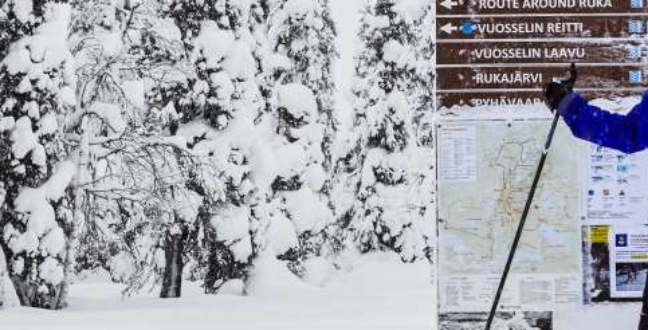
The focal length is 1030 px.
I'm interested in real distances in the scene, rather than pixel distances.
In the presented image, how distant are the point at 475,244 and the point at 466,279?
0.67 ft

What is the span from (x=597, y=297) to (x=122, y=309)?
12595 mm

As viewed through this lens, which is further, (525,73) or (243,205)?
(243,205)

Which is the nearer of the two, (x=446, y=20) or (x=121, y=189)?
(x=446, y=20)

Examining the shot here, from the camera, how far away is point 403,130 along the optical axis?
114 ft

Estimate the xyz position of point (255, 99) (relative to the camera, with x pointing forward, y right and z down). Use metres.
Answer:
(21.14, -1.40, -1.34)

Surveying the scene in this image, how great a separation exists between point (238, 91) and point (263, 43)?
5842mm

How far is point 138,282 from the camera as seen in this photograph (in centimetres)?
2040

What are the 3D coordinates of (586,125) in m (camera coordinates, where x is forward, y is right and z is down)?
(4.68, 1.21, -0.18)

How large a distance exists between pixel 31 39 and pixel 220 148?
4.60m

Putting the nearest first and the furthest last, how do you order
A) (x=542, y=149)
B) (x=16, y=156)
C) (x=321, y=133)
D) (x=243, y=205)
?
(x=542, y=149) → (x=16, y=156) → (x=243, y=205) → (x=321, y=133)

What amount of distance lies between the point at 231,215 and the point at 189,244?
1036 mm

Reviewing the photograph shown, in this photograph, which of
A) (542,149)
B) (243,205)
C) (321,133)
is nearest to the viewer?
(542,149)

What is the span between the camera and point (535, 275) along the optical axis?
5857 mm

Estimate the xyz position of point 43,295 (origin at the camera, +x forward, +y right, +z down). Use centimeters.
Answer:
(1733, -463, 216)

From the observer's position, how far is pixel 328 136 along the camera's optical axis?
40981 millimetres

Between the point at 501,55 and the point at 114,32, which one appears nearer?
the point at 501,55

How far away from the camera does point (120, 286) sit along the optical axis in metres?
31.6

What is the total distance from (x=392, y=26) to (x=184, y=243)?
16.2m

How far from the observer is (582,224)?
5.83m

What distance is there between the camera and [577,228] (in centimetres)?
583

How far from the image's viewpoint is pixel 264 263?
2094 cm

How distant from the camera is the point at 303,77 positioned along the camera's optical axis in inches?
1353
